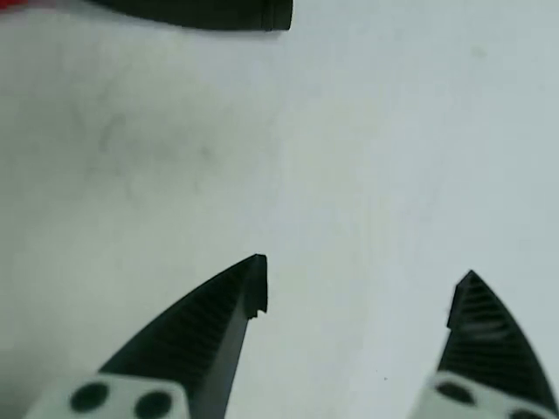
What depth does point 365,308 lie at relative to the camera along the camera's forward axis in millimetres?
250

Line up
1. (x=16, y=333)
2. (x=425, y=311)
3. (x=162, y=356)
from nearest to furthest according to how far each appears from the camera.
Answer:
1. (x=162, y=356)
2. (x=16, y=333)
3. (x=425, y=311)

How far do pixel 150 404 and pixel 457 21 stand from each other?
0.989 ft

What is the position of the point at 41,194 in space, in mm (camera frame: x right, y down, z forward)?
(-138, -9, 221)

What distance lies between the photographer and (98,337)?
22.1 cm

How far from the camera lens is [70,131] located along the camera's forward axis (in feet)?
0.741

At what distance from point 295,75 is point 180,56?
0.072 m

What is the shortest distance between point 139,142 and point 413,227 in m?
0.180

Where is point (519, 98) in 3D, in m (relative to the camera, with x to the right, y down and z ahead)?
(0.165, -0.080, 0.283)

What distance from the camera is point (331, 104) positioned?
0.839ft

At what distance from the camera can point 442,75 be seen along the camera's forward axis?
0.272 m

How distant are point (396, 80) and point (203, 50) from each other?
12.7 cm

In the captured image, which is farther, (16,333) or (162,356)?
(16,333)

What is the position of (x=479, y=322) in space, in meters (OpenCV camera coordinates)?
(0.047, 0.028, 0.097)

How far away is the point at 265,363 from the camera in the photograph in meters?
0.236

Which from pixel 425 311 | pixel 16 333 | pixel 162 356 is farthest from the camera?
pixel 425 311

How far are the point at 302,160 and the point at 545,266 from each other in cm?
18.6

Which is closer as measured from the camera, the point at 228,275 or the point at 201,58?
the point at 228,275

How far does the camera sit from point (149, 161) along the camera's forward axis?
23.3 centimetres

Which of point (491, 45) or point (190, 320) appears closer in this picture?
point (190, 320)

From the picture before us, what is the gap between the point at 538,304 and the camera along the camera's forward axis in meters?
0.272

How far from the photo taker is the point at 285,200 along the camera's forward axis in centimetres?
24.6

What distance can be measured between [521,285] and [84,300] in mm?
279
